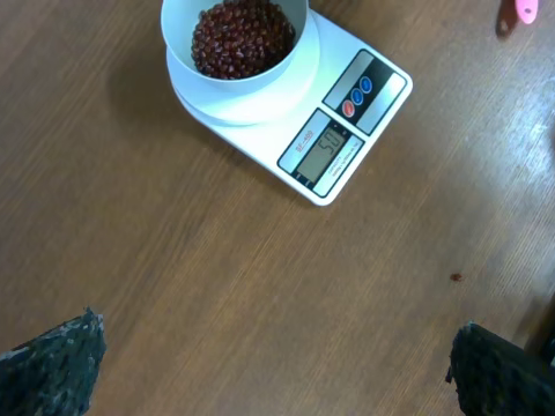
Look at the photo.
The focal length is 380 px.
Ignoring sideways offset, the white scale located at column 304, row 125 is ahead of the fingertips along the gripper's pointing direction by 28 centimetres.
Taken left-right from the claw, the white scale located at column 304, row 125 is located 2 centimetres right.
